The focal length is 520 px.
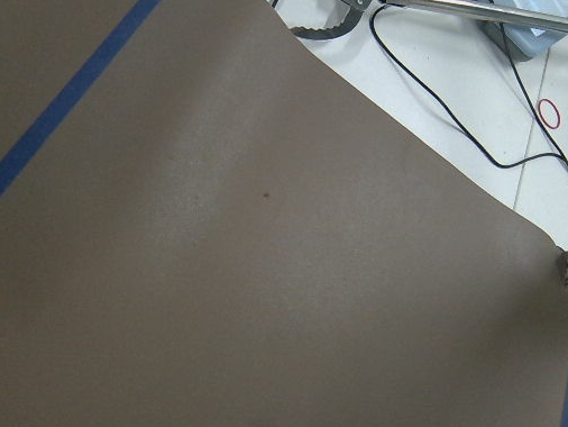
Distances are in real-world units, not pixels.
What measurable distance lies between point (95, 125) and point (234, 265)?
0.347ft

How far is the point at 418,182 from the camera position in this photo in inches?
14.93

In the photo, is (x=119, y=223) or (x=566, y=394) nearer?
(x=119, y=223)

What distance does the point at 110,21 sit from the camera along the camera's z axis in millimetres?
301

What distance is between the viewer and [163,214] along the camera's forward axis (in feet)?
0.92

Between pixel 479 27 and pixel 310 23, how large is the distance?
261 mm

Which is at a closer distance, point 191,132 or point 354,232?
point 191,132

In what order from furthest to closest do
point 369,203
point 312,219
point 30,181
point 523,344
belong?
point 523,344 → point 369,203 → point 312,219 → point 30,181

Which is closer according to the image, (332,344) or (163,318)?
(163,318)

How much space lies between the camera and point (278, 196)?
32.0cm

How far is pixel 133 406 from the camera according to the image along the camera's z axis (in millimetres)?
244

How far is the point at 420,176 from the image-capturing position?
15.02 inches

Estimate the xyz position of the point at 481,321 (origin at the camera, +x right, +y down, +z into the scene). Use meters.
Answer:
(0.138, 0.076, 0.367)

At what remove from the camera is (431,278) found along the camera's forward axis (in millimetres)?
358

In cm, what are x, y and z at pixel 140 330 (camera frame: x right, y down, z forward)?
(-7.1, 5.8, 25.7)

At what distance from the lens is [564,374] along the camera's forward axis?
391mm

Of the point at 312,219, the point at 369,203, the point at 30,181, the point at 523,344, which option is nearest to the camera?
the point at 30,181

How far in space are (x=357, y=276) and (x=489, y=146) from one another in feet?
1.17

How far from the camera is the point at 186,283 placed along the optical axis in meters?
0.28

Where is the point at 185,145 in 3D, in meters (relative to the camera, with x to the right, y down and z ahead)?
(-0.056, -0.039, 0.300)

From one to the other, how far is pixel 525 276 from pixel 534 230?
0.04 m

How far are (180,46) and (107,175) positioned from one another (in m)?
0.10

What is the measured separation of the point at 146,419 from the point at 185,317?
53 millimetres
